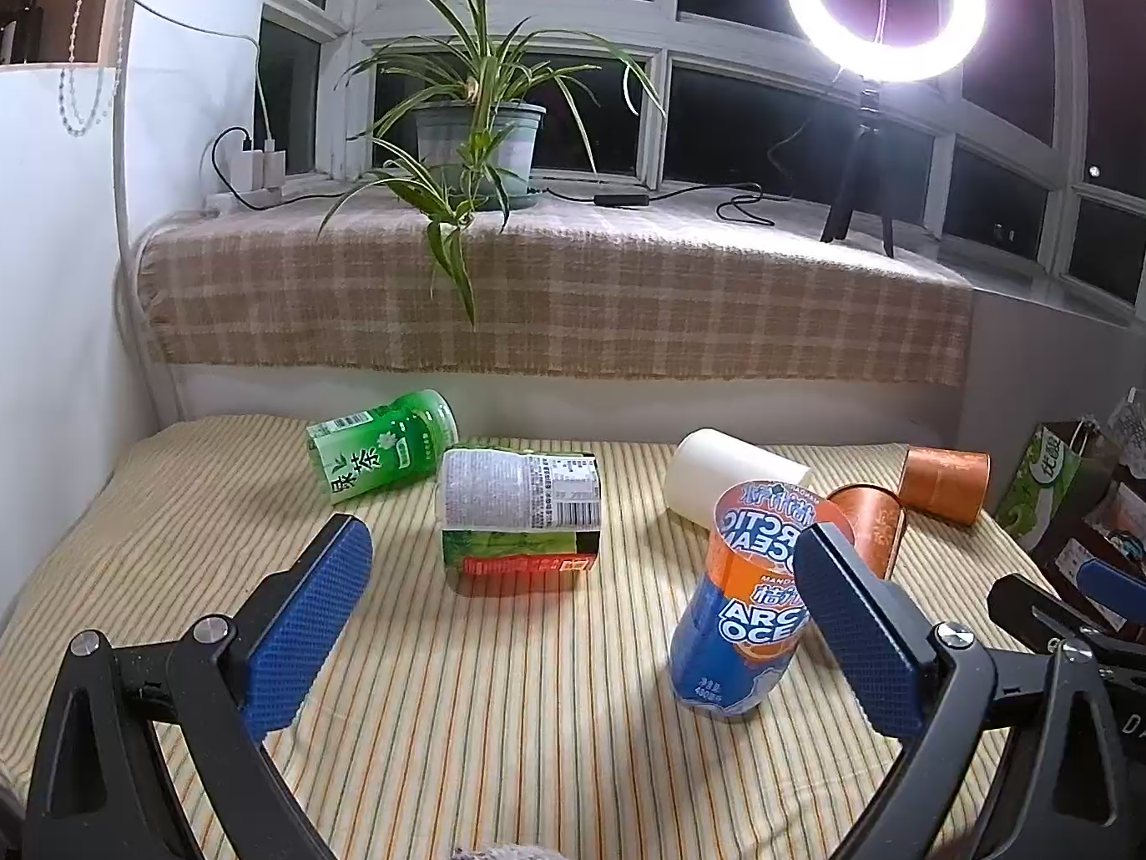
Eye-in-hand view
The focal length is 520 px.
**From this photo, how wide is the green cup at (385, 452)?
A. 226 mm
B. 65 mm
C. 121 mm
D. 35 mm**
B

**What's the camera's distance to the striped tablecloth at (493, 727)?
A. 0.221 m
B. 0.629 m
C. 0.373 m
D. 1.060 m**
A

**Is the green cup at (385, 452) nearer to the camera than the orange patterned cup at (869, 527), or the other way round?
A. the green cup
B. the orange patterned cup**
B

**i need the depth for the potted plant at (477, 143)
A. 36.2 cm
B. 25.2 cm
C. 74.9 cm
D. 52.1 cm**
A

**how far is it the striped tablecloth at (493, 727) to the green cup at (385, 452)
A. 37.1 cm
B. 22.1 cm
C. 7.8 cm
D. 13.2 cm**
B

